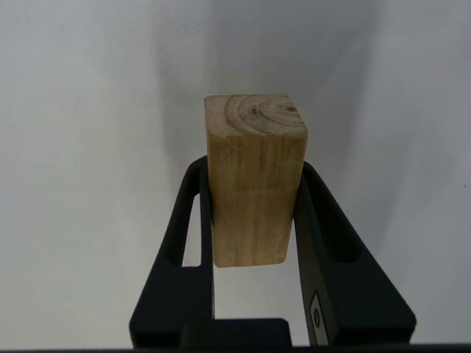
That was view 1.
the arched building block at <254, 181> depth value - 9.8 cm
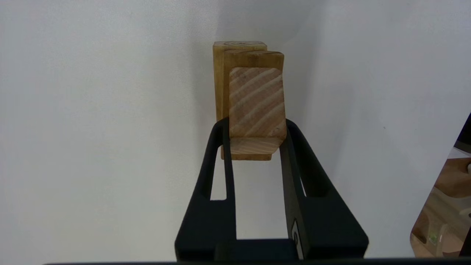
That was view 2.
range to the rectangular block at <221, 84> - 11.9 cm
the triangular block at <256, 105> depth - 10.7 cm
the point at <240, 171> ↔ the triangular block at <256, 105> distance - 9.5 cm
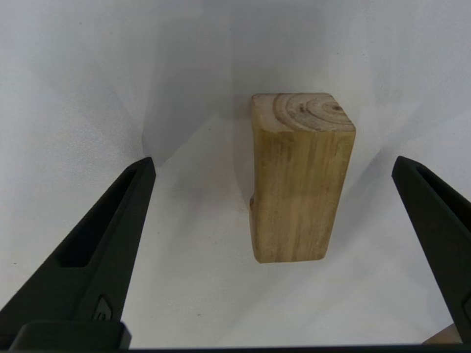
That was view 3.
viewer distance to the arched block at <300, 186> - 10.1 cm
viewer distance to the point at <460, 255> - 7.9 cm
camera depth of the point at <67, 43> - 10.1 cm
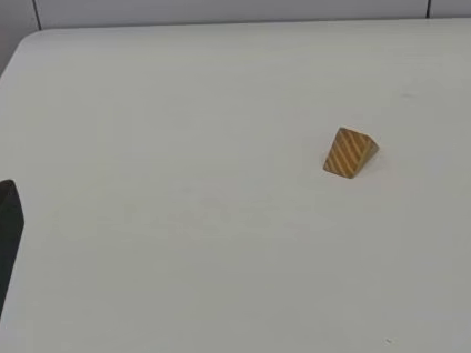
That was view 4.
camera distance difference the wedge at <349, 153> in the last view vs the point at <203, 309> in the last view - 10.7 cm
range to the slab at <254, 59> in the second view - 11.3 cm
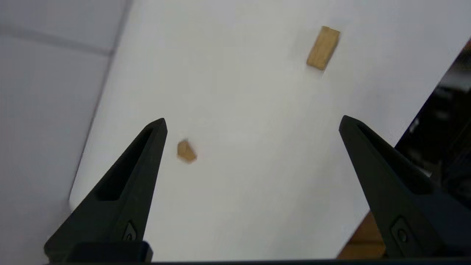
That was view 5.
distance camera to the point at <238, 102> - 45.1 cm
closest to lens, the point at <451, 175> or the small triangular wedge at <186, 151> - the point at <451, 175>
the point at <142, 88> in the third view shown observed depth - 11.1 cm
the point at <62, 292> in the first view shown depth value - 19.3 cm
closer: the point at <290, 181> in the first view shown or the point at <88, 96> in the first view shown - the point at <290, 181> in the first view shown
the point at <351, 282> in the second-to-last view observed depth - 44.5 cm
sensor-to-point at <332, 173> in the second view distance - 19.7 cm
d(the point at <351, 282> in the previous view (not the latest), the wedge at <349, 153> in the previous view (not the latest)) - 12.6 cm
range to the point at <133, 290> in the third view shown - 17.9 cm
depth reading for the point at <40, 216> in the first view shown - 16.1 cm
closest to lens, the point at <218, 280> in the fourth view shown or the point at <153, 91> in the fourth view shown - the point at <218, 280> in the fourth view shown
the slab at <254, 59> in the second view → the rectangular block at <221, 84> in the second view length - 2.0 cm
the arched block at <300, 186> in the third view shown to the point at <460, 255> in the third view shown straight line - 4.8 cm
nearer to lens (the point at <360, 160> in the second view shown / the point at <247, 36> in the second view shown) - the point at <247, 36> in the second view shown
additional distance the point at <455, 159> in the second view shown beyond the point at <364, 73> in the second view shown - 89.7 cm
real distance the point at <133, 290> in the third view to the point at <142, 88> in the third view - 11.8 cm
